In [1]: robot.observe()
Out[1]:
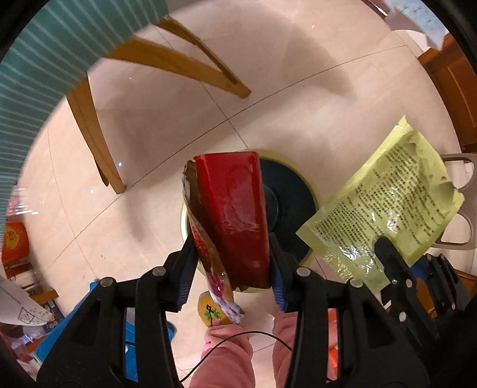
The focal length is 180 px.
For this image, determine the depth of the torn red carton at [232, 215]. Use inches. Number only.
3.6

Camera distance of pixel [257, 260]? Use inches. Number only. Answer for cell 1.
3.7

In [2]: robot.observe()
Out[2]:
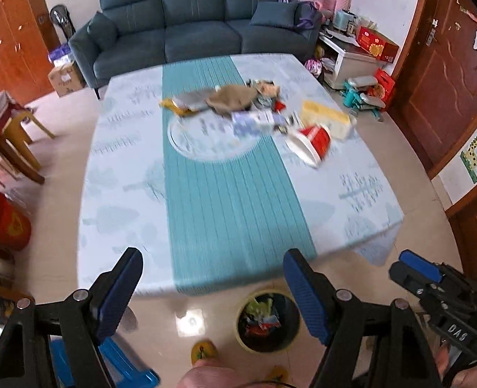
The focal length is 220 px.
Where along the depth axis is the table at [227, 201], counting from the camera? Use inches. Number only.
14.6

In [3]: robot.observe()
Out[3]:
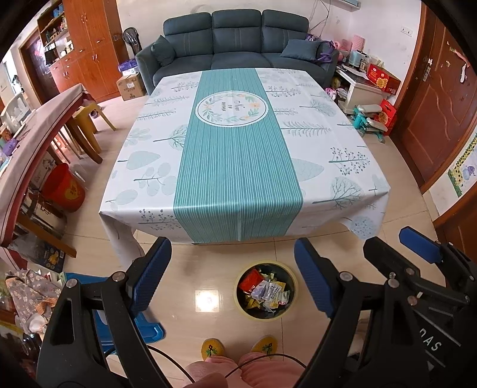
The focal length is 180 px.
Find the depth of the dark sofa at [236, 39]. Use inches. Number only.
59.3

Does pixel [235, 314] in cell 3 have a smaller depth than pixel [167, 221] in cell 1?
no

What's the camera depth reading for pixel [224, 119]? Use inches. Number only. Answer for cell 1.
22.6

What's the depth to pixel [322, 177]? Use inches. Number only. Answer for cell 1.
22.0

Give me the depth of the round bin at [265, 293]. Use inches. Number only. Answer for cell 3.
25.2

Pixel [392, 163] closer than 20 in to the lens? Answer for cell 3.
no

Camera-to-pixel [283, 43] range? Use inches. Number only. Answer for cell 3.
58.7

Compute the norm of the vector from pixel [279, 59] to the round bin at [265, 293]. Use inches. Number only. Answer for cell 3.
75.1

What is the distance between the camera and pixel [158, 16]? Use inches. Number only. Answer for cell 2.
57.4

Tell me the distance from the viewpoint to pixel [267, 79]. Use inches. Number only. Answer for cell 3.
23.7

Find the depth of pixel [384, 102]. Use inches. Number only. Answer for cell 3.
50.8

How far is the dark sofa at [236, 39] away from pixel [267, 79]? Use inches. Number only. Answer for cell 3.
59.8

